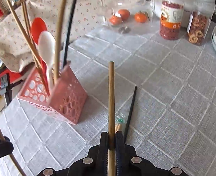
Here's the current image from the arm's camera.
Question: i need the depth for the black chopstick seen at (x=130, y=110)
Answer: about 23.0 cm

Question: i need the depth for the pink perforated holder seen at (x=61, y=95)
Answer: about 18.1 cm

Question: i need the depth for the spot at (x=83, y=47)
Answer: about 35.3 cm

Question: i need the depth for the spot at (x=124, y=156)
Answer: about 8.0 cm

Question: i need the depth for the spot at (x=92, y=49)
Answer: about 33.9 cm

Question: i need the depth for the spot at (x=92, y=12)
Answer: about 50.7 cm

